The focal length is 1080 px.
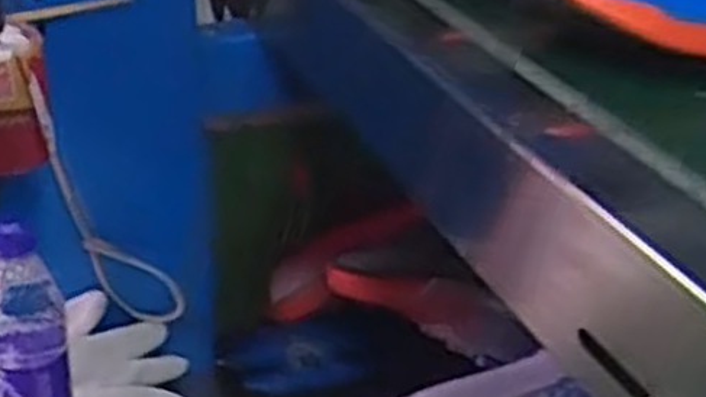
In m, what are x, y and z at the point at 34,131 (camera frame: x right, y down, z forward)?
(-0.212, -0.046, 0.701)

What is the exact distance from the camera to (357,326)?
995 mm

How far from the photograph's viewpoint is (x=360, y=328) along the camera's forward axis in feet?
3.262

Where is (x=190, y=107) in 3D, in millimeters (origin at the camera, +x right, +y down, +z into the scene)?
(-127, -71, 842)

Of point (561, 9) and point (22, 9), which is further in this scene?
point (22, 9)

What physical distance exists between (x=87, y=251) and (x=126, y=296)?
0.055 m

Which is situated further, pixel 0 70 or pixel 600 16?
pixel 0 70

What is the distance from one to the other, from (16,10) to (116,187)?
222 mm

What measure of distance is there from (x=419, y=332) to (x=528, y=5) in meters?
0.464

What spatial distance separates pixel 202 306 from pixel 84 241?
0.185 meters

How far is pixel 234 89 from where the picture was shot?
32.44 inches

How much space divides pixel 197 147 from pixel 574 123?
0.422m

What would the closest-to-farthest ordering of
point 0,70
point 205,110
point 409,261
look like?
1. point 0,70
2. point 205,110
3. point 409,261

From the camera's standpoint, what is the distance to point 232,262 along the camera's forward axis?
3.177ft

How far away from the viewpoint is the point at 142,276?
0.848 meters

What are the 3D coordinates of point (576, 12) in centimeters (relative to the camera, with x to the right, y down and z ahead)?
(10.3, -8.7, 54.0)

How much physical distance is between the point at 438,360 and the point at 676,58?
0.491 m

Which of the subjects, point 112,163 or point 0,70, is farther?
point 112,163

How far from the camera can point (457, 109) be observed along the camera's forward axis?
0.524 m

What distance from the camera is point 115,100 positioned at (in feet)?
2.888

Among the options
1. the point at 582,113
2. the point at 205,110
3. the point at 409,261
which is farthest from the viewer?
the point at 409,261

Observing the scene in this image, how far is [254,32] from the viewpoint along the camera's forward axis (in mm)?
805

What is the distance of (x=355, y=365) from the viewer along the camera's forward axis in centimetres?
97.6
